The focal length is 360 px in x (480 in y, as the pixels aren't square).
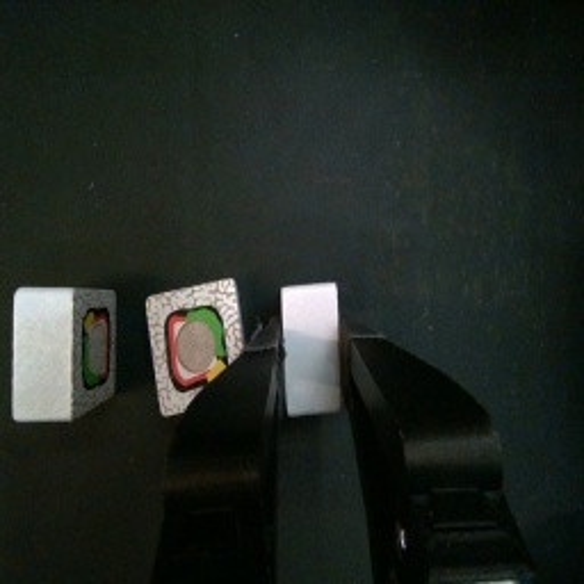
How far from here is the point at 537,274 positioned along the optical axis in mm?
180

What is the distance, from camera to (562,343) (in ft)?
0.59

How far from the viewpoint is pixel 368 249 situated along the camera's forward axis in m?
0.17

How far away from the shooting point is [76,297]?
130 millimetres

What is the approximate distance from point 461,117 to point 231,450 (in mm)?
171

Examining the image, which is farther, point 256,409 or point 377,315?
point 377,315

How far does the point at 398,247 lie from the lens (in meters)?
0.17

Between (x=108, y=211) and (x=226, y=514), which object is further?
(x=108, y=211)

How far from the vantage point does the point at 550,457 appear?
0.579 feet

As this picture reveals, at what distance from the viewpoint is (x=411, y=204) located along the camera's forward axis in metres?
0.18

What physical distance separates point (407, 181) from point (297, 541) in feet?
0.45

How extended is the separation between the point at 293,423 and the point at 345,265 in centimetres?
6.1

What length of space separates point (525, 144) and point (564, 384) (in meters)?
0.09

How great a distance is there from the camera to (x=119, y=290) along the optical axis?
16.2 cm

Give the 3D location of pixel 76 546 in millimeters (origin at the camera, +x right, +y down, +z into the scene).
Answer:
(-96, 85, 157)

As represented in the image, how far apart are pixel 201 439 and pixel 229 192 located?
0.11 m

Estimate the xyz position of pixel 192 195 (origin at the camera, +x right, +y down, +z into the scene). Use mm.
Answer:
(-47, -33, 167)

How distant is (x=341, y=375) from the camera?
127mm

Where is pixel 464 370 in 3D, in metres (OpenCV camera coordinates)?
(0.083, 0.029, 0.175)

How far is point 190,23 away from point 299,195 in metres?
0.08
